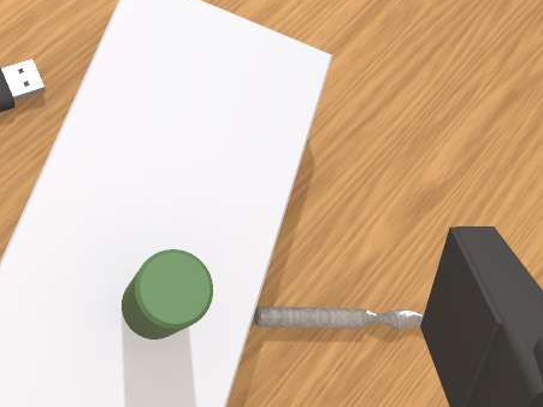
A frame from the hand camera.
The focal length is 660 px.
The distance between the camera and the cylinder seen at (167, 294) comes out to sixteen centimetres.
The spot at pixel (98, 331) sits eighteen centimetres from the camera.
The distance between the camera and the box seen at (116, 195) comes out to nineteen centimetres.
